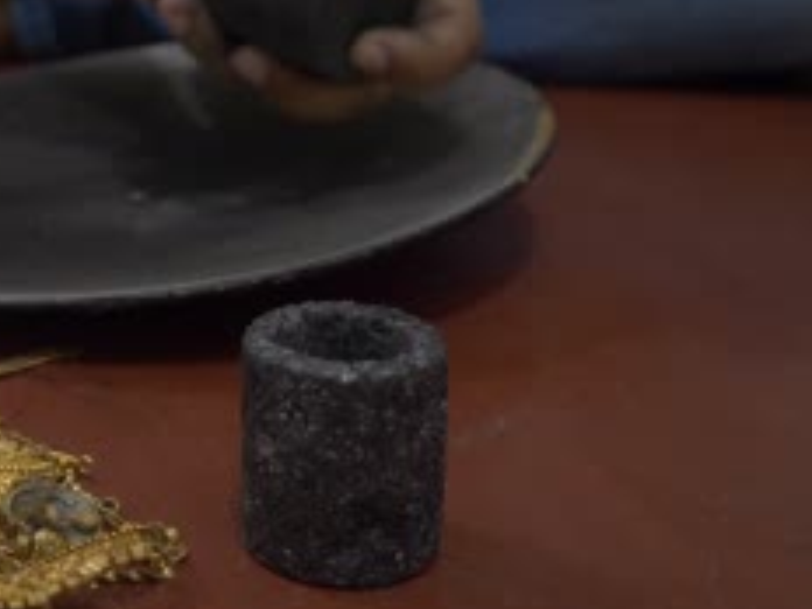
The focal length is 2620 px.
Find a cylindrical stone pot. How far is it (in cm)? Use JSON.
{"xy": [344, 442], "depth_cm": 83.1}
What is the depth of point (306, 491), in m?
0.842
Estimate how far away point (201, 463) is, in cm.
93.2
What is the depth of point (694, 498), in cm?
90.7
